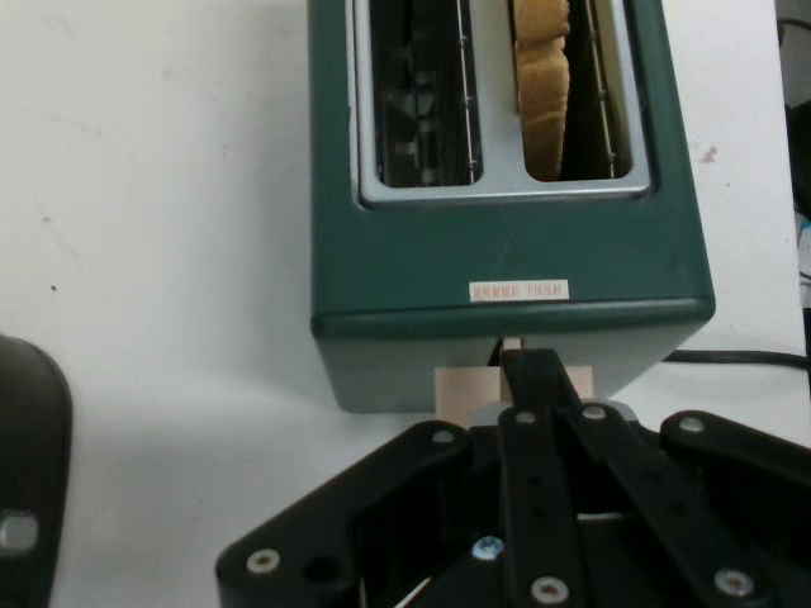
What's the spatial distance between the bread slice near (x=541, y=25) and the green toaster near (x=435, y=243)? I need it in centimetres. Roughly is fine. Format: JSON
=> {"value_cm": 7}
